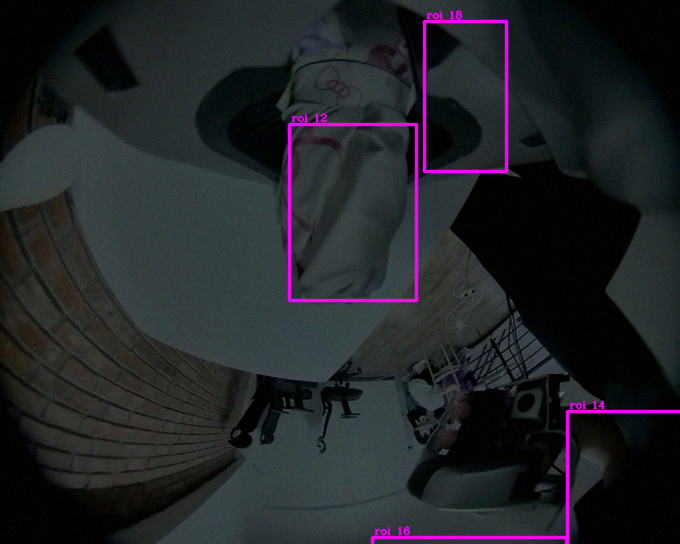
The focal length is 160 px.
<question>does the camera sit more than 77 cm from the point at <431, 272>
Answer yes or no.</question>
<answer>yes</answer>
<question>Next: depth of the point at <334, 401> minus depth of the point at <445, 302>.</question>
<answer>The point at <334, 401> sits deeper in the scene than the point at <445, 302>, by 46 cm.</answer>
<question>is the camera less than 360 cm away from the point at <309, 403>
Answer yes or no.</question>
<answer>yes</answer>
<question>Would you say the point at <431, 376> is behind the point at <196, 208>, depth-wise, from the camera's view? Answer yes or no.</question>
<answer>yes</answer>
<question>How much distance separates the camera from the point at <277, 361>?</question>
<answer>The distance between the lens and the point at <277, 361> is 31 cm.</answer>
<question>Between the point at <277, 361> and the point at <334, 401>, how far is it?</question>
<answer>A string stretched from the point at <334, 401> to the point at <277, 361> would measure 212 cm.</answer>
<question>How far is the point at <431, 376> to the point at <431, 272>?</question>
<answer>The estimated distance from the point at <431, 272> to the point at <431, 376> is 169 cm.</answer>
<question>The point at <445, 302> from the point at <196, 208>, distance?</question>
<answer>The direct distance between the point at <445, 302> and the point at <196, 208> works out to 166 cm.</answer>
